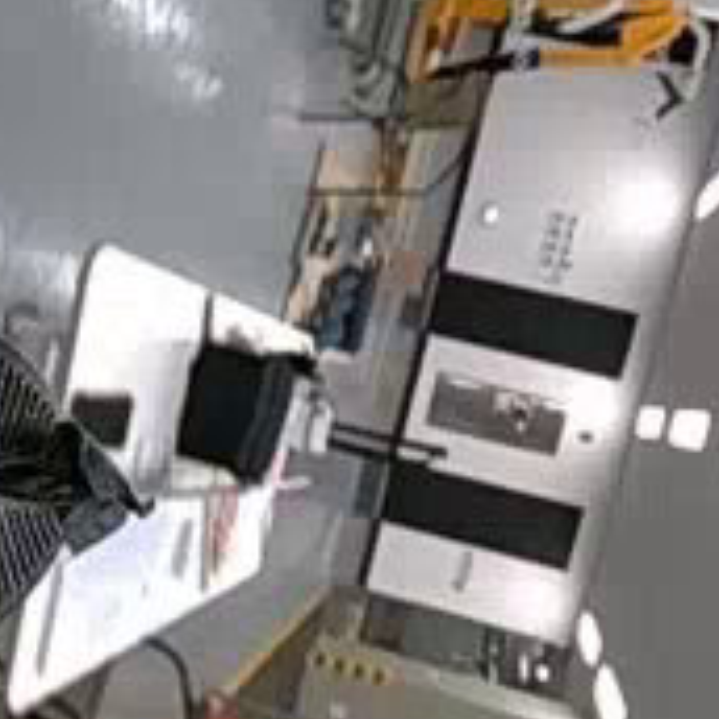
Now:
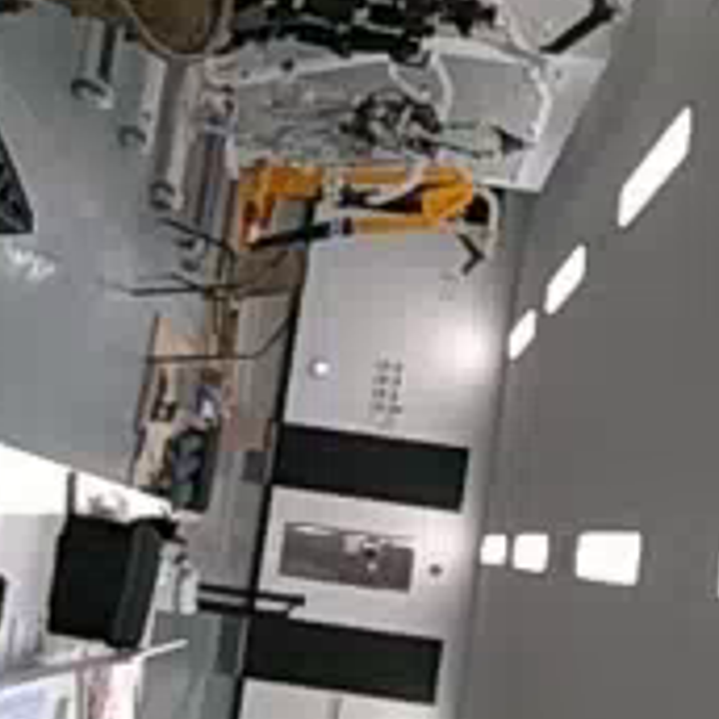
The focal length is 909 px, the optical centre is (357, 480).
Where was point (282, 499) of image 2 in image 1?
[436, 348]
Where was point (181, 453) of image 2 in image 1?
[337, 292]
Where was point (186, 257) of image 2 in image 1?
[358, 82]
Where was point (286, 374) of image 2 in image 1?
[454, 217]
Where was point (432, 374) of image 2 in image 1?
[608, 230]
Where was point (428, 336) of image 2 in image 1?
[609, 188]
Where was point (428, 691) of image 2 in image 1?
[562, 557]
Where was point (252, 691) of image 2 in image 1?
[388, 535]
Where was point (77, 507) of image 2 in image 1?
[213, 335]
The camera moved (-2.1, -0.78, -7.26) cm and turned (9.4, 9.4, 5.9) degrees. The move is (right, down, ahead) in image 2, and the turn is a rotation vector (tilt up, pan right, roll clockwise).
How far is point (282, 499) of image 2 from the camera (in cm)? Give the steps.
Match in image 1: (436, 348)
Lens distortion: small
Corrected for the turn = (436, 348) rotated by (-9.4, -9.4, -5.9) degrees = (280, 498)
Parallax in x = 280 - 282 = -2 px, too small to triangulate
Depth: about 842.0 cm
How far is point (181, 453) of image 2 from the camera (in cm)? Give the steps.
Match in image 1: (337, 292)
Lens distortion: small
Corrected for the turn = (337, 292) rotated by (-9.4, -9.4, -5.9) degrees = (176, 452)
Parallax in x = 176 - 181 = -5 px, too small to triangulate
Depth: about 522.7 cm
